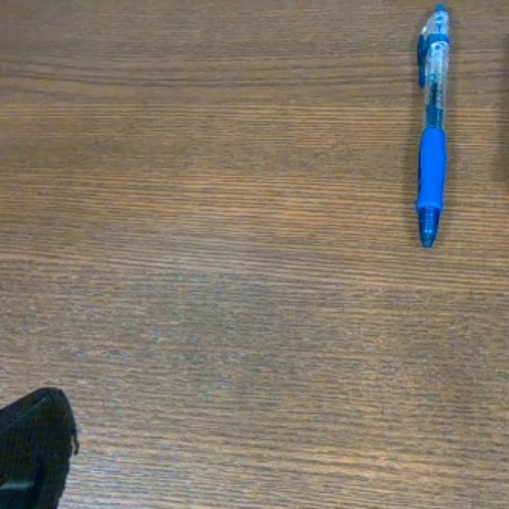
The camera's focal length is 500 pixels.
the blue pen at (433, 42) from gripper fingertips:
8.4 inches
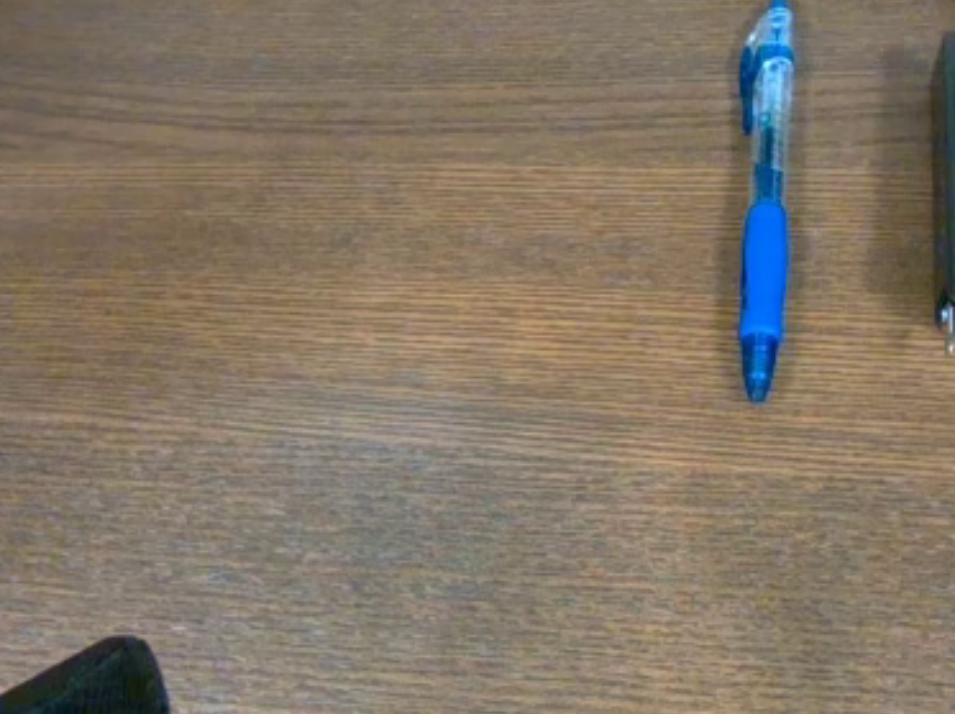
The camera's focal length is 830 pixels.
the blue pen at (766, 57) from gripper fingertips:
8.4 inches
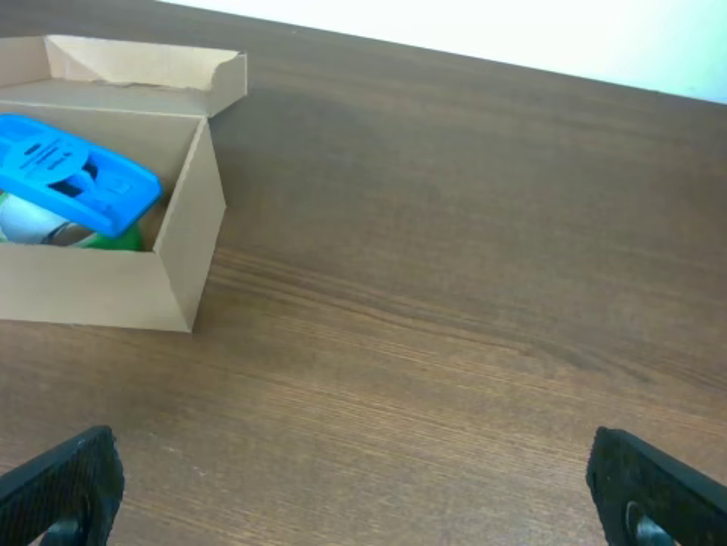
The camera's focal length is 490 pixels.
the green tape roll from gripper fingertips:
14.4 inches
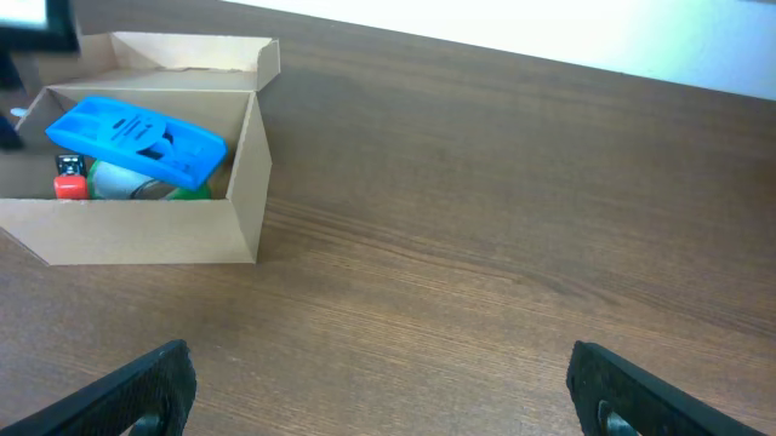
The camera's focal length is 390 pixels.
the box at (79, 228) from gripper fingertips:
13.3 inches
